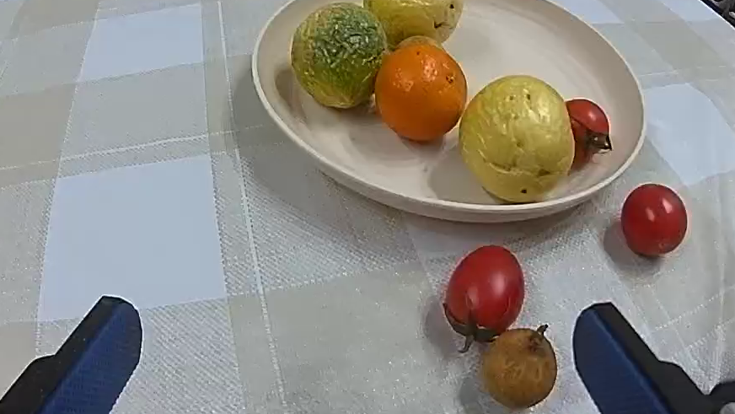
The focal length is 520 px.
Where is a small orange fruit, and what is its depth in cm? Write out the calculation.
Position in the image: (421, 85)
Edges: (387, 124), (453, 58)
Apparent size = sqrt((453 - 387)**2 + (124 - 58)**2) = 93 px
Actual size ~ 4.0 cm
Depth = focal length * actual size / apparent size = 520 * 4.0 / 93 = 22.4 cm
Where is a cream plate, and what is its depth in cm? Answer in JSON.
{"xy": [511, 32], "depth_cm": 30.8}
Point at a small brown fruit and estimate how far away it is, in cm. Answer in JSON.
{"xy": [520, 359], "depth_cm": 14.2}
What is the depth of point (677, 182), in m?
0.229
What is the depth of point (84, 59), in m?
0.281
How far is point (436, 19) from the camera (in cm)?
25.6
